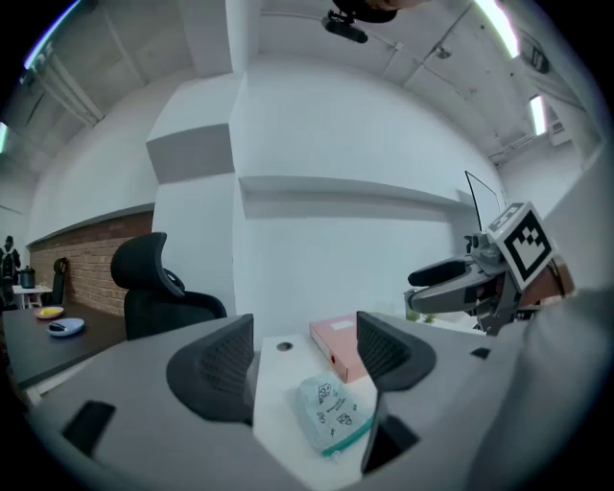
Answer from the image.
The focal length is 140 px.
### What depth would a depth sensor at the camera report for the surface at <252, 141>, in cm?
61.1 centimeters

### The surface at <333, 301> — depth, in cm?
75.2 centimeters

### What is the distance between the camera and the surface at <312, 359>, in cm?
42.3 centimeters

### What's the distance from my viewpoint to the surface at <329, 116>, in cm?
72.3 centimeters

